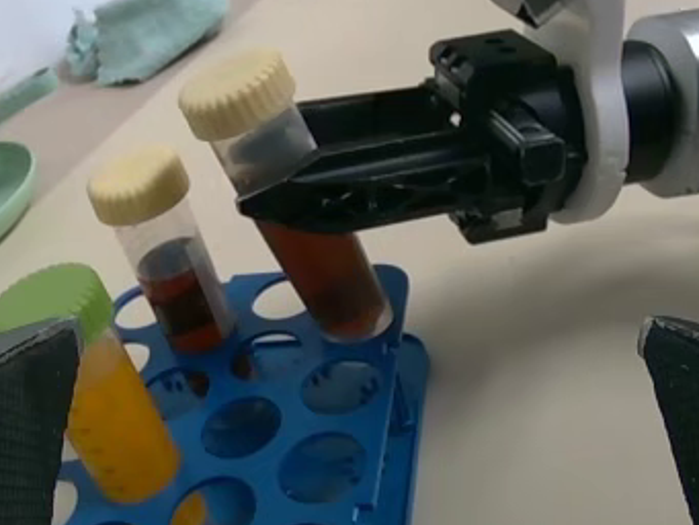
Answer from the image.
<question>The cream cap at [238, 93]: how wide?
A) 0.3 inches
B) 0.8 inches
C) 1.2 inches
D) 0.5 inches</question>
<answer>C) 1.2 inches</answer>
<question>The cream cap at [238, 93] and the yellow test tube at [115, 431]: distance?
A) 4.1 inches
B) 8.3 inches</question>
<answer>A) 4.1 inches</answer>
